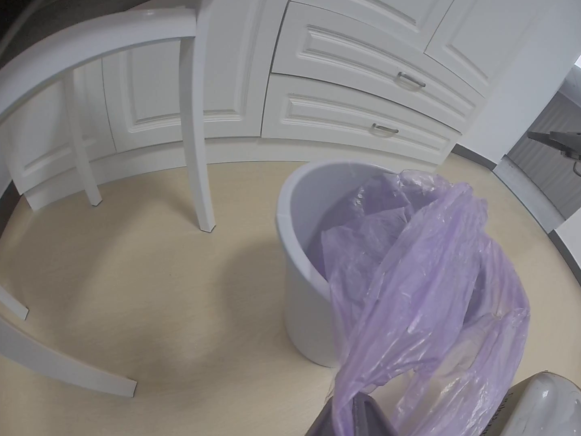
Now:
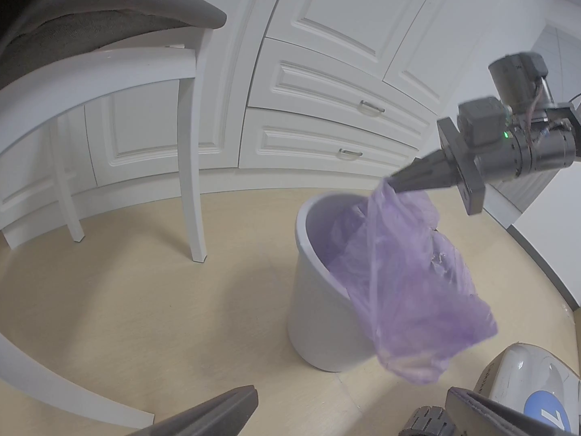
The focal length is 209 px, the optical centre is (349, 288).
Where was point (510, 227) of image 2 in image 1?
[552, 232]
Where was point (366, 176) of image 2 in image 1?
[401, 157]
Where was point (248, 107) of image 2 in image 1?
[272, 73]
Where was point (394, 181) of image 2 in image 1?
moved
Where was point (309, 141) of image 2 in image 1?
[338, 112]
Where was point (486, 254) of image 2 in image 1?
[523, 257]
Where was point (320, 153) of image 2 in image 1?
[351, 127]
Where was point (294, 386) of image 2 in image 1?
[282, 375]
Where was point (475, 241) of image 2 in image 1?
[513, 242]
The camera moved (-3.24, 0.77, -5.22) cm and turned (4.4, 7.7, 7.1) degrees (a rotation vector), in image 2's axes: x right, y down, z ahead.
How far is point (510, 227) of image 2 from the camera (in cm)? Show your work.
Match in image 1: (552, 232)
Lens distortion: too large to triangulate
Depth by eye ≈ 173.8 cm
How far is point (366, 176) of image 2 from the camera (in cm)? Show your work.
Match in image 1: (401, 157)
Lens distortion: too large to triangulate
Depth by eye ≈ 86.1 cm
